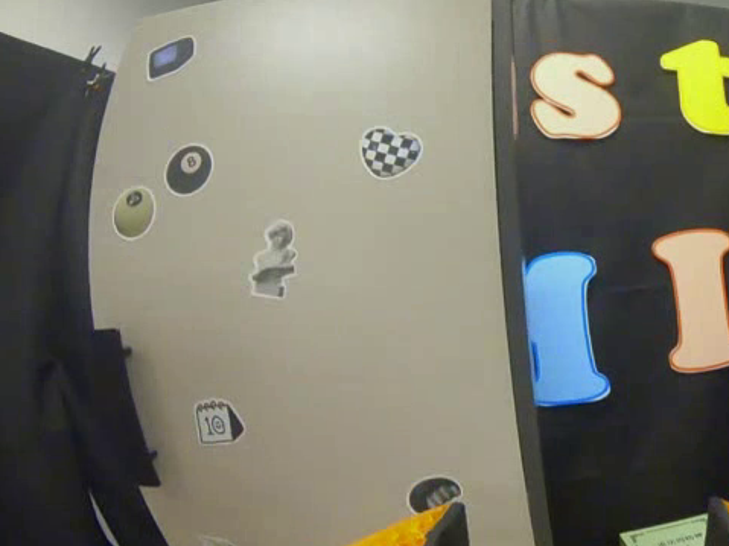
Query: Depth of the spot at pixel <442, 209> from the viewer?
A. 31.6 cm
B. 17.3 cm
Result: A
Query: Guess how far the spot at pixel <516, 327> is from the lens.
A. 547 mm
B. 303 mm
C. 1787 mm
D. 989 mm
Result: B
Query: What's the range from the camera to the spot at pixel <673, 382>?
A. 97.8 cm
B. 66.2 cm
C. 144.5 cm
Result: B
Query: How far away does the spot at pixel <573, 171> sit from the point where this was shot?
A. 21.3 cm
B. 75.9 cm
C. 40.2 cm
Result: B
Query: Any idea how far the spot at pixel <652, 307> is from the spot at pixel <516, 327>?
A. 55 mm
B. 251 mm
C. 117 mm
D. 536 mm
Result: D
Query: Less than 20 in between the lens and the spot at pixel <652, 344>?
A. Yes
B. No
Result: B
